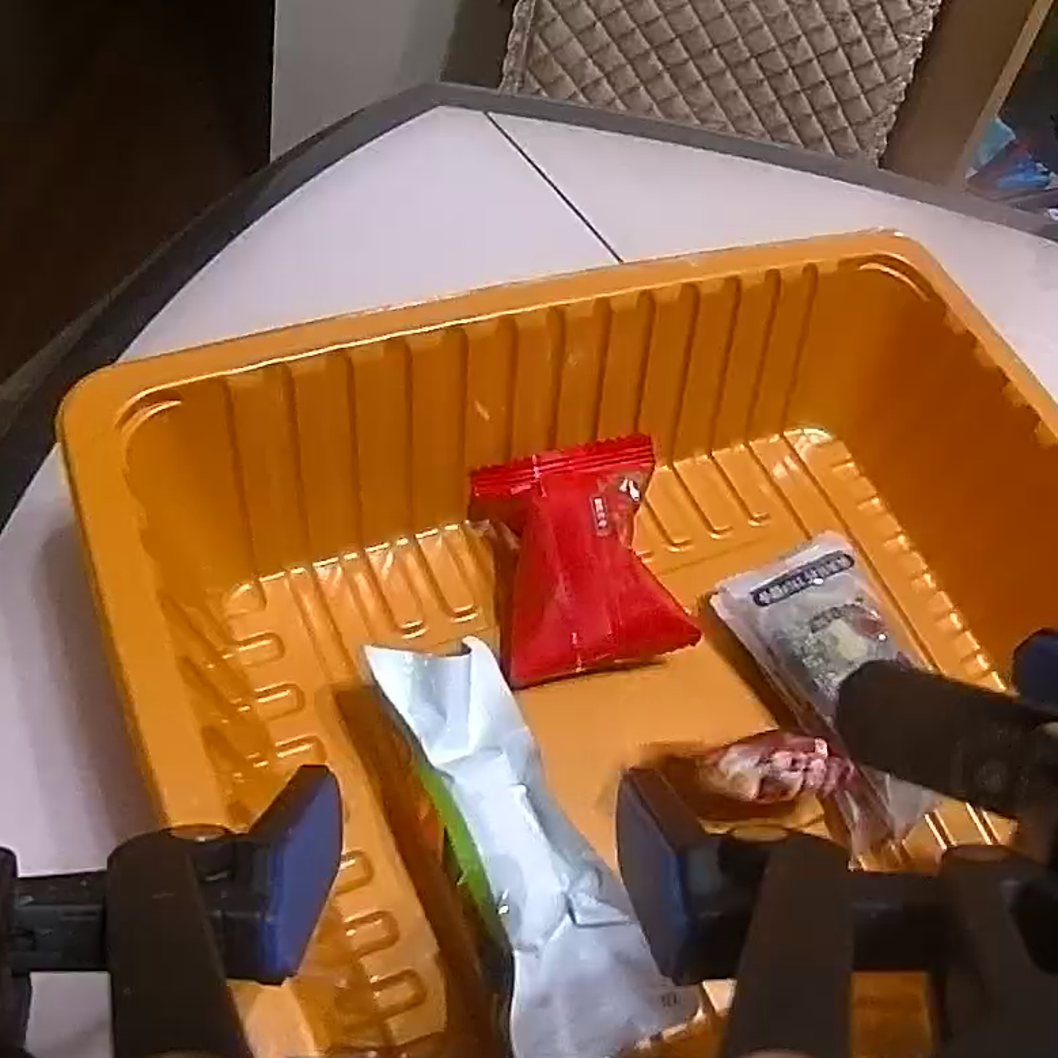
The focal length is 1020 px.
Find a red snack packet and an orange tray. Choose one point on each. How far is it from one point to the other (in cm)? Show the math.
Red snack packet: at (588, 605), depth ≈ 26.1 cm
Orange tray: at (272, 495), depth ≈ 26.3 cm
Gap in the image plane ≈ 8.8 cm
Depth gap = 26.3 - 26.1 = 0.2 cm
Distance = √(gap in the image plane² + depth gap²) = √(8.8² + 0.2²) = 8.8 cm
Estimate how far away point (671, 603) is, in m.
0.26
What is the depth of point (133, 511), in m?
0.21
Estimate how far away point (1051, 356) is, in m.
0.41
